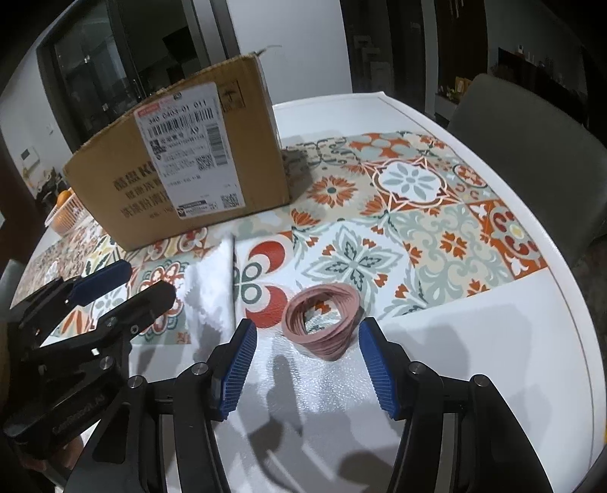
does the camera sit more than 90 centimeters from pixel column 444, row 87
yes
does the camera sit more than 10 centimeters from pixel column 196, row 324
yes
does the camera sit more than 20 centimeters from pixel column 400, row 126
yes
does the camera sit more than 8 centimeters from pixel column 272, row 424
yes
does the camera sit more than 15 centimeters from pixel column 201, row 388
no
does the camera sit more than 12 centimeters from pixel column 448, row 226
yes
